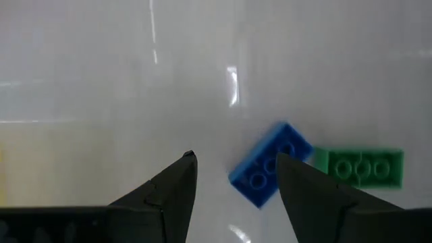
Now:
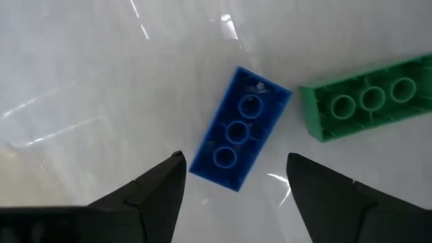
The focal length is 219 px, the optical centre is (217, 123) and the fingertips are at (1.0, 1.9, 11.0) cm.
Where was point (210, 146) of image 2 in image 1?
[250, 170]
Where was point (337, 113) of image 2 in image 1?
[340, 172]
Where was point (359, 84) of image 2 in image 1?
[356, 157]
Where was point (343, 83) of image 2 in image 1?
[347, 153]
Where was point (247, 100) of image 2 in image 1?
[284, 147]
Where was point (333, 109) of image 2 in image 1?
[338, 168]
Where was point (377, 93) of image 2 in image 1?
[366, 167]
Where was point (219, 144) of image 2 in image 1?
[256, 171]
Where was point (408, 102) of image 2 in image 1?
[383, 179]
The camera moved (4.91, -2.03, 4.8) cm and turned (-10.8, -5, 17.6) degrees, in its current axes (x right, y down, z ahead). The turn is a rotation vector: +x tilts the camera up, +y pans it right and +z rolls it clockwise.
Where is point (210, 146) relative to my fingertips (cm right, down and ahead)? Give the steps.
In image 1: (250, 170)
Lens distortion: small
With the camera's turn undone = (250, 170) rotated by (10.8, 5, -17.6) degrees = (275, 114)
Parallax in x = 275 - 210 = 65 px
Pixels from centre = 275 - 217 = 58 px
Depth = (focal length * move right - pixels from centre * move ahead) / parallax = (219 * 4.91 - 58 * 4.8) / 65 = (1075.29 - 278.4) / 65 = 796.89 / 65 = 12.3 cm
Right of the camera = (x - centre x) * depth / focal length = (210 - 217) * 12.3 / 219 = -0.4 cm
Down from the camera = (y - centre y) * depth / focal length = (146 - 123) * 12.3 / 219 = 1.3 cm
From the fingertips = (right, down, depth) - fingertips = (-0.4, 1.3, 12.3) - (1.0, 1.9, 11.0) = (-1.4, -0.6, 1.3) cm
Between the fingers? maybe
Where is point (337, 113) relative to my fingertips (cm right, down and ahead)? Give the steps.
In image 1: (340, 172)
Lens distortion: small
With the camera's turn undone = (340, 172) rotated by (10.8, 5, -17.6) degrees = (368, 88)
Parallax in x = 368 - 337 = 31 px
Pixels from centre = 368 - 217 = 151 px
Depth = (focal length * move right - pixels from centre * move ahead) / parallax = (219 * 4.91 - 151 * 4.8) / 31 = (1075.29 - 724.8) / 31 = 350.49 / 31 = 11.3 cm
Right of the camera = (x - centre x) * depth / focal length = (337 - 217) * 11.3 / 219 = 6.2 cm
Down from the camera = (y - centre y) * depth / focal length = (113 - 123) * 11.3 / 219 = -0.5 cm
From the fingertips = (right, down, depth) - fingertips = (6.2, -0.5, 11.3) - (1.0, 1.9, 11.0) = (5.2, -2.4, 0.3) cm
Between the fingers? no
